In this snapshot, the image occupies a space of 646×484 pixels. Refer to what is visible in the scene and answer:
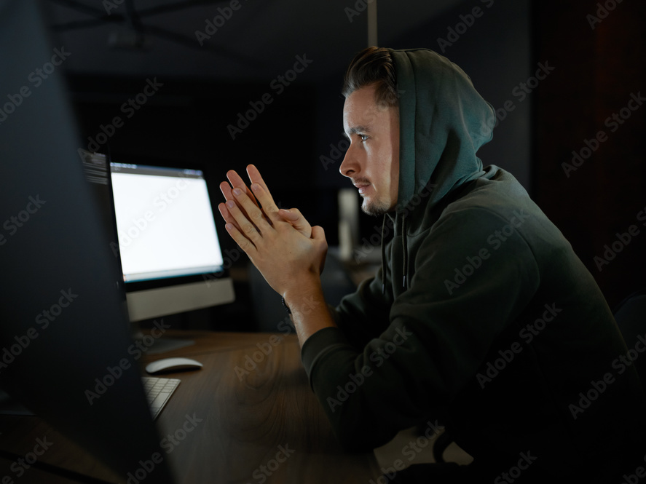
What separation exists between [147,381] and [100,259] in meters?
0.80

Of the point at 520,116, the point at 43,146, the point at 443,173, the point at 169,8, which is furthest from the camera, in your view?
the point at 169,8

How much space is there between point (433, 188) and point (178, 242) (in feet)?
2.73

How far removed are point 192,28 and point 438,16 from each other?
2.18 meters

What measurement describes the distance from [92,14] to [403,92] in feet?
11.7

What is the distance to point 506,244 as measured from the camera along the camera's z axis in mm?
751

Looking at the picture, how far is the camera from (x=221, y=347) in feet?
4.30

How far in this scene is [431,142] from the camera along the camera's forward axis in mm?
934

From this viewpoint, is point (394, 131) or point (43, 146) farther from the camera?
point (394, 131)

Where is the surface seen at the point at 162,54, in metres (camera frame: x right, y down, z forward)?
(-1.70, -1.98, 4.82)

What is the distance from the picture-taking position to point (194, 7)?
3677 millimetres

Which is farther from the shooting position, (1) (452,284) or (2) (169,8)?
(2) (169,8)

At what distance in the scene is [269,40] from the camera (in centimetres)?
442

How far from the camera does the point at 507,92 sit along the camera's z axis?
273 centimetres

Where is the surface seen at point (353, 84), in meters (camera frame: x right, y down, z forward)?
(0.07, -0.36, 1.06)

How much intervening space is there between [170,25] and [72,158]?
4422 millimetres

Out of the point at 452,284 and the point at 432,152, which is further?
the point at 432,152

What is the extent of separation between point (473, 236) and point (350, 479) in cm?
41

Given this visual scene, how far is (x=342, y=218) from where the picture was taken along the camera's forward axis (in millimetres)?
3691

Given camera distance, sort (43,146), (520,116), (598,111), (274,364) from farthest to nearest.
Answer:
(520,116) → (598,111) → (274,364) → (43,146)

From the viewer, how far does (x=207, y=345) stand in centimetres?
134

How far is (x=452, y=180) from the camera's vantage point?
0.93 meters

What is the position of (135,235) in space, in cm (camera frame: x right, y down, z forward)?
(-52, -2, 126)
